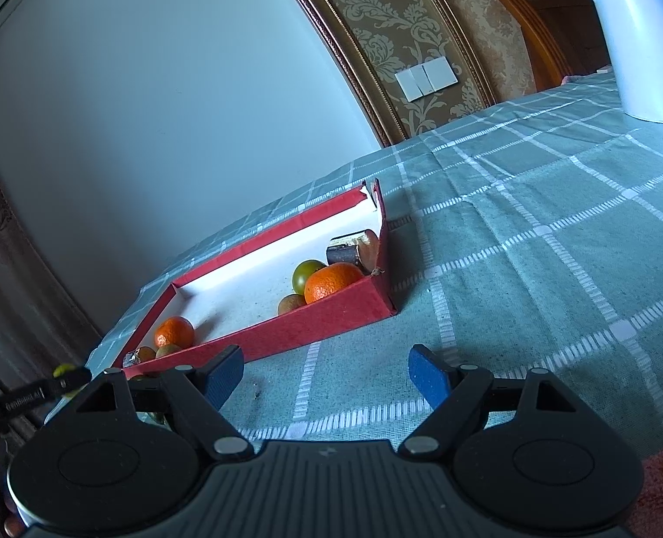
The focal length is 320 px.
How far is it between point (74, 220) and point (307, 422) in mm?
1159

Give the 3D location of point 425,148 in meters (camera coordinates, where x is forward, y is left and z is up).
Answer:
(0.508, -0.160, 0.204)

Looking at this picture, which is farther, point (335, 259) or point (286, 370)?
point (335, 259)

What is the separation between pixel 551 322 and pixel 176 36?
1071 mm

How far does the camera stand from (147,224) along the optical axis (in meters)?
0.920

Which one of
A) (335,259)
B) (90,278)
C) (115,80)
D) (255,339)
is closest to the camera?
(255,339)

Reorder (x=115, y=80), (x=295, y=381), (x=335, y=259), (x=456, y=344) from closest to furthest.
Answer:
(x=456, y=344)
(x=295, y=381)
(x=335, y=259)
(x=115, y=80)

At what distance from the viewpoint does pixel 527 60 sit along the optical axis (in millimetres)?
794

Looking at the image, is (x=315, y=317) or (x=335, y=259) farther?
(x=335, y=259)

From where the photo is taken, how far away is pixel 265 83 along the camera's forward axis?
797 millimetres

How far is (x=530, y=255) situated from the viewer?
182mm

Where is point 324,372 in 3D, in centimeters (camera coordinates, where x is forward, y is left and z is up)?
(19.5, 0.4, -6.4)

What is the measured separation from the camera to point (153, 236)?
0.938 meters

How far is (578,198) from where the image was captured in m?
0.198

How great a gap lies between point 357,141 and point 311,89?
206mm

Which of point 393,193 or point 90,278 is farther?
point 90,278

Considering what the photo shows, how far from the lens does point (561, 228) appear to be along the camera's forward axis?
0.605 feet

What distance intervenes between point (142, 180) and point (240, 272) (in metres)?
0.712

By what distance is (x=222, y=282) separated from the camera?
413 millimetres

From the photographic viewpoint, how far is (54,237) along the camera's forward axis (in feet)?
2.840

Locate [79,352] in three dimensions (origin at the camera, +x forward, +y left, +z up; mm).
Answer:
(912, 937, -309)

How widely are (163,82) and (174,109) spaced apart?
100mm

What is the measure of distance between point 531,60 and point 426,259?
104.2 cm
